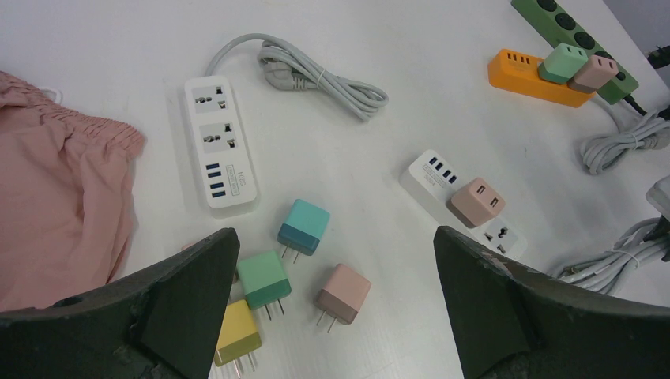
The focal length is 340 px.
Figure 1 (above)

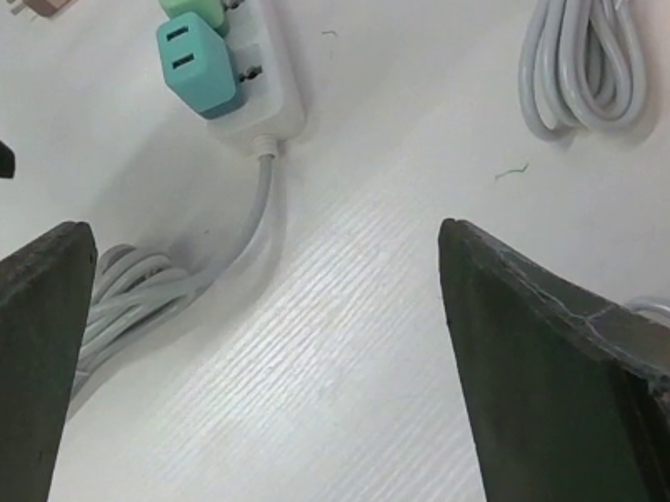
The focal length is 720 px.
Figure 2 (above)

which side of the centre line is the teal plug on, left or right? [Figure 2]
left

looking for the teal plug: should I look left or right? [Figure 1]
right

